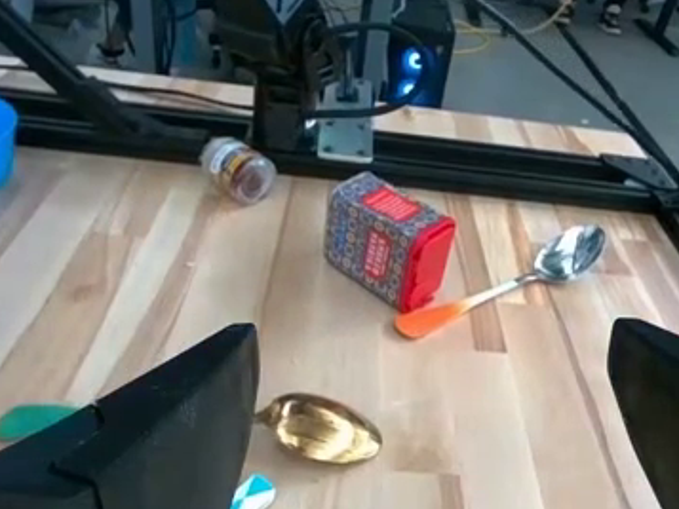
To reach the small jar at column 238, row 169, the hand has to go left.
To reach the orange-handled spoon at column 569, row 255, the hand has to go right.
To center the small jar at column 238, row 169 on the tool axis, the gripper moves 13.5 centimeters to the left and 5.8 centimeters down.
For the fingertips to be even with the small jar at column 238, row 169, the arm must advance 39.7 centimeters.
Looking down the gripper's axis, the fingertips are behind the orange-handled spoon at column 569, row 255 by 35.7 centimeters.
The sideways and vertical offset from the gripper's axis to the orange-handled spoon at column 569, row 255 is 12.8 centimeters to the right and 11.6 centimeters down.
